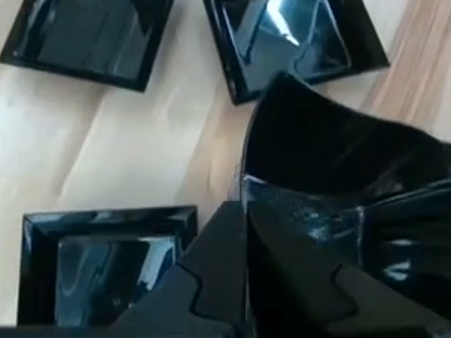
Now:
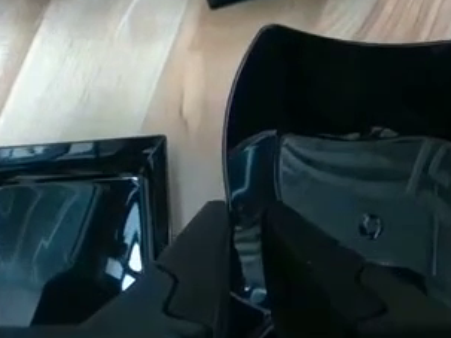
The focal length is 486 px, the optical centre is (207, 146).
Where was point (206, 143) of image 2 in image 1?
hidden
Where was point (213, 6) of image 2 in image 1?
[235, 103]
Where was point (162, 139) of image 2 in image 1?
[195, 208]
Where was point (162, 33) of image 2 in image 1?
[194, 121]
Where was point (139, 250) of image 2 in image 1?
hidden
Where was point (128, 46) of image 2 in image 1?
[167, 131]
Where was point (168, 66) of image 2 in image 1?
[198, 147]
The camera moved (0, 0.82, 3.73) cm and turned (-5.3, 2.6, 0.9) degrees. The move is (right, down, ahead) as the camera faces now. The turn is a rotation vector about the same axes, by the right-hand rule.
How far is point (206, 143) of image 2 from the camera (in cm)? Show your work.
Match in image 1: hidden, so can't triangulate
Estimated depth ≈ 14.9 cm
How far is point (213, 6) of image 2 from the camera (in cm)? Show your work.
Match in image 1: (235, 103)
Lens distortion: small
With the camera's turn undone = (235, 103) rotated by (5.3, -2.6, -0.9) degrees = (212, 57)
Shift in y = 57 − 6 = 51 px
Pixels from centre = 57 − 146 = -89 px
Depth = (focal length × move down − pixels from centre × move ahead) / shift = (486 × 0.82 − (-89) × 3.73) / 51 = (398.52 − (-331.97)) / 51 = 730.49 / 51 = 14.3 cm
